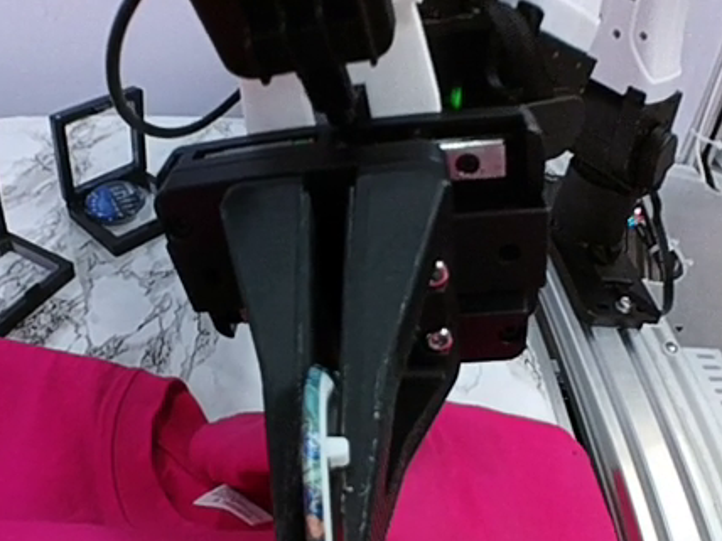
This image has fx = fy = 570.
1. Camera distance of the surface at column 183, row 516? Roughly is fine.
22 cm.
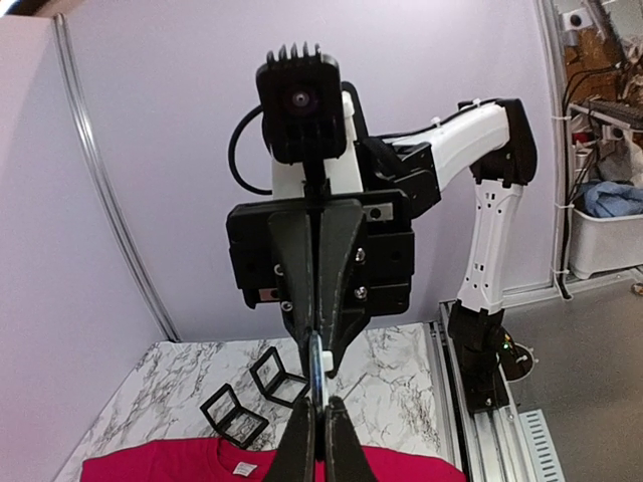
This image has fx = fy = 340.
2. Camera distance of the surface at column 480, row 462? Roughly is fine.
38 cm.
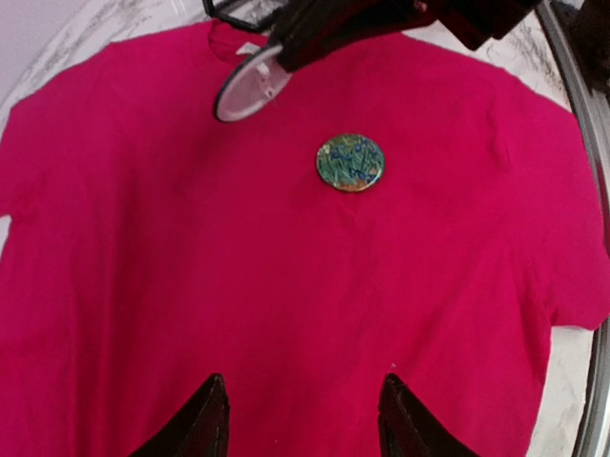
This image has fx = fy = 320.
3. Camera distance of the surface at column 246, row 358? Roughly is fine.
17 cm.
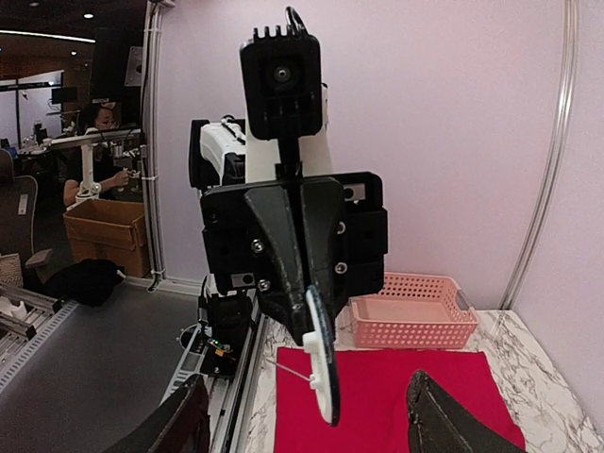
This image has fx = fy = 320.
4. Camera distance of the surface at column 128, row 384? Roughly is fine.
50 cm.
